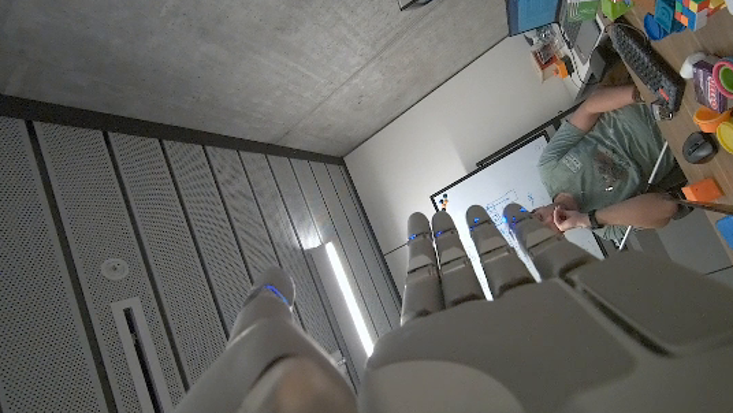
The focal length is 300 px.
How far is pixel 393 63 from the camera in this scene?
1875 mm

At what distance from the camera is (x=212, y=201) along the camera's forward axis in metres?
1.55

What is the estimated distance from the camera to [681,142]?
0.85m

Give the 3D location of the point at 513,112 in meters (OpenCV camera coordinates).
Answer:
(1.064, -0.615, 2.133)

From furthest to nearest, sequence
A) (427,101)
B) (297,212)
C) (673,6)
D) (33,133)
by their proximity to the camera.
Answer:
(427,101) → (297,212) → (33,133) → (673,6)

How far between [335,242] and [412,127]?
3.500ft

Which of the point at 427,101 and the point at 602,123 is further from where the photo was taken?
the point at 427,101

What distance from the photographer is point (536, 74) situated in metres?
2.07

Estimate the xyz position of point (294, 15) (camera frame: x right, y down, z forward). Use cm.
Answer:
(-28.3, -70.7, 130.2)

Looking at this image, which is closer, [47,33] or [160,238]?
[47,33]

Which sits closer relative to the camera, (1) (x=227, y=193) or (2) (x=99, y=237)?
(2) (x=99, y=237)

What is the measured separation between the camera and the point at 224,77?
1.44 metres

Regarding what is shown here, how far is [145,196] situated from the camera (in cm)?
131.8

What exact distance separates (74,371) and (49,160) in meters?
0.65

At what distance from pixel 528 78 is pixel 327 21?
1.49 m

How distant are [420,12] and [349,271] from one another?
4.922ft

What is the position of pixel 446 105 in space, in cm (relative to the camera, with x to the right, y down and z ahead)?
(63.3, -71.4, 235.8)

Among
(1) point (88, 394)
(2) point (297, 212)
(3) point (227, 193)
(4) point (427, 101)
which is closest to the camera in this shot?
(1) point (88, 394)

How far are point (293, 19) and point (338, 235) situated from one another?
1.29m

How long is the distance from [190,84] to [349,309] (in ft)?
4.24

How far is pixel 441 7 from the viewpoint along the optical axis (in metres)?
1.61

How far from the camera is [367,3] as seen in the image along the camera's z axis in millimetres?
1394

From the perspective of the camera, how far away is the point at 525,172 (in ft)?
5.96
